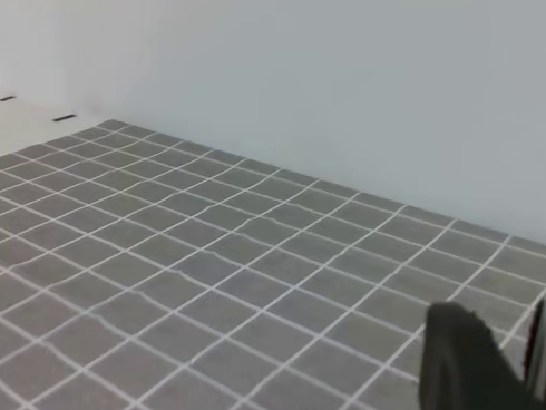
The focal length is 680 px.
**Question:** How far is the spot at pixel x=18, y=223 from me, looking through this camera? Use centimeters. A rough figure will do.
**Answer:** I'd estimate 58 centimeters.

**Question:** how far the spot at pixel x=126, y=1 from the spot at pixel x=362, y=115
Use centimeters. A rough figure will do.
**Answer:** Straight line: 32 centimeters.

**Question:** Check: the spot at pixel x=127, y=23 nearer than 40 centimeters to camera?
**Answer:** no

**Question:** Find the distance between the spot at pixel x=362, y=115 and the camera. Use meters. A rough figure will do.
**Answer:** Maybe 0.63 meters.

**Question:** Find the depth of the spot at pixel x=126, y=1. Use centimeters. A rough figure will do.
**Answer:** Around 77 centimeters.

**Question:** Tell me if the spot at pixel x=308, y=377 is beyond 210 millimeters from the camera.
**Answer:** yes

